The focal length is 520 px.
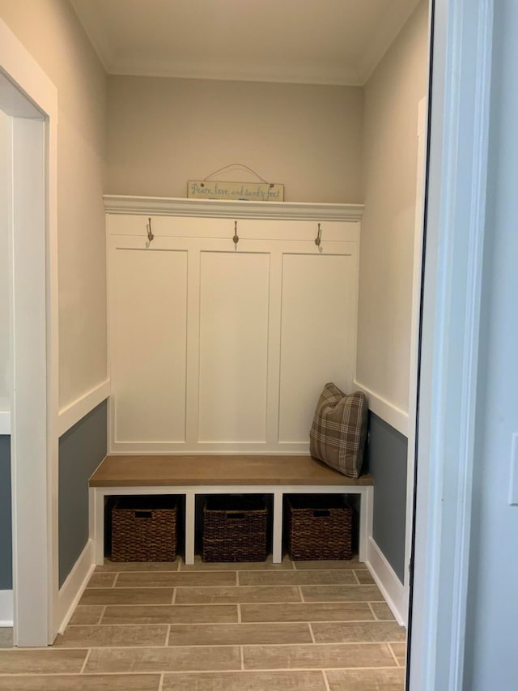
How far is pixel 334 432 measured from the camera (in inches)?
112

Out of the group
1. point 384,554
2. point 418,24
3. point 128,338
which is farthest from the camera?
point 128,338

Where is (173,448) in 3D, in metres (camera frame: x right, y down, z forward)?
(-0.51, 0.61, 3.13)

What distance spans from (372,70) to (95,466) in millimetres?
2618

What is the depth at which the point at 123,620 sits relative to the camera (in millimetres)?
2250

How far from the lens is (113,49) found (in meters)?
2.81

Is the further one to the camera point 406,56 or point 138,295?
point 138,295

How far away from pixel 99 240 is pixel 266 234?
3.08 feet

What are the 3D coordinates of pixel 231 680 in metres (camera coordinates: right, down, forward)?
(-0.10, 1.22, 1.91)

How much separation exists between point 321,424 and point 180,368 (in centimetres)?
88

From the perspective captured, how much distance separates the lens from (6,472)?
85.7 inches

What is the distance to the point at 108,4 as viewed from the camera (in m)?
2.42

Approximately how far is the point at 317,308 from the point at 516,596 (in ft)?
7.52

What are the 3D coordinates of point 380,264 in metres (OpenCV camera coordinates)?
(0.63, -0.42, 2.70)

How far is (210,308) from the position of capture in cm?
308

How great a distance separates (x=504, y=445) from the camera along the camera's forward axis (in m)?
0.92

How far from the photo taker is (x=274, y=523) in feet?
9.30

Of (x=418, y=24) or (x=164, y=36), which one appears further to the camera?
(x=164, y=36)

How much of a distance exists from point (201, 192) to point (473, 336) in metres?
2.41

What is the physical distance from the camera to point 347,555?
285 cm

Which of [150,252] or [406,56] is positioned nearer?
[406,56]

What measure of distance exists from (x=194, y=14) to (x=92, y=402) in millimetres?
1940

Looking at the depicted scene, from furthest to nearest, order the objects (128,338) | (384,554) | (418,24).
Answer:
1. (128,338)
2. (384,554)
3. (418,24)
